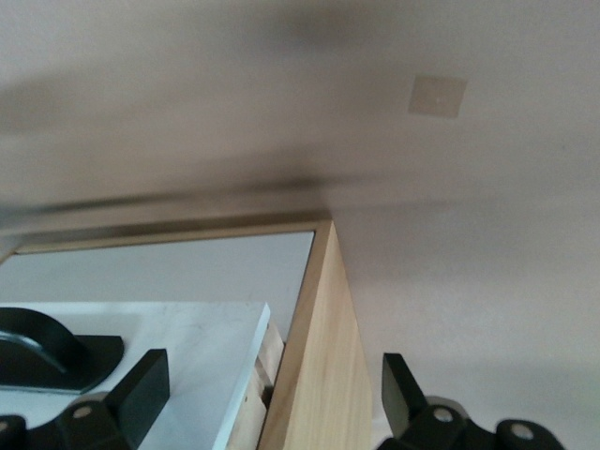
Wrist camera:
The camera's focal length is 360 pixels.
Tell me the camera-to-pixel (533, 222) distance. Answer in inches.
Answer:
Approximately 9.9 in.
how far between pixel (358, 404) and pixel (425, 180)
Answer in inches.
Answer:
Straight line: 8.4 in.
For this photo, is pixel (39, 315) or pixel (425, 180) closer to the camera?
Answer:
Pixel (39, 315), it seems.
